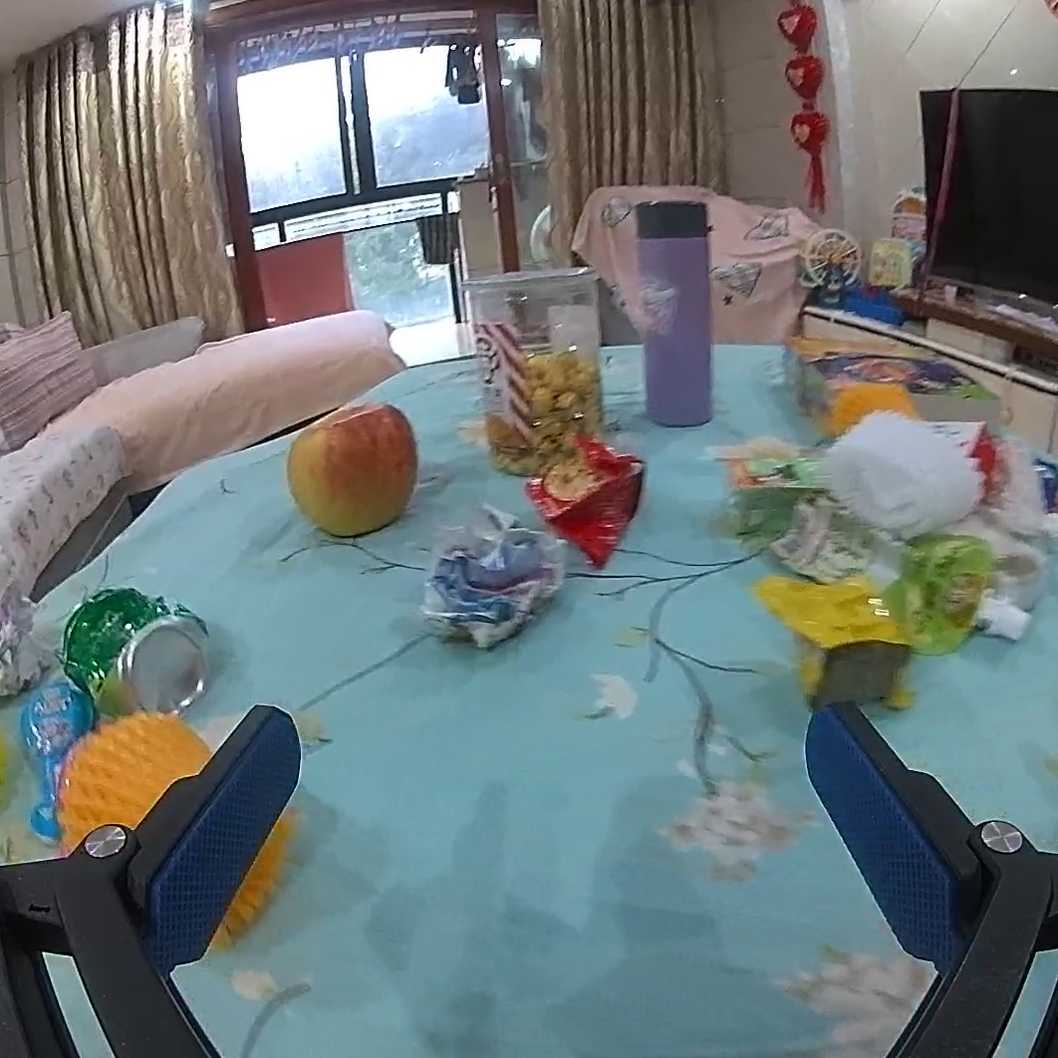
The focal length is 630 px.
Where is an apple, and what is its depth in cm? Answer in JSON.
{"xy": [353, 469], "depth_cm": 34.9}
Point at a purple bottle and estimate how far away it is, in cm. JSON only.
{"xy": [673, 313], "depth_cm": 47.0}
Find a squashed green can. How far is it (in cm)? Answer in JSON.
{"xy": [142, 653], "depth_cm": 23.4}
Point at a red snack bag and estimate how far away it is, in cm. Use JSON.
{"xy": [591, 493], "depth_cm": 34.9}
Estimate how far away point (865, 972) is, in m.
0.129
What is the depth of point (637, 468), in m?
0.360
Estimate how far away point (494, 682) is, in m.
0.253
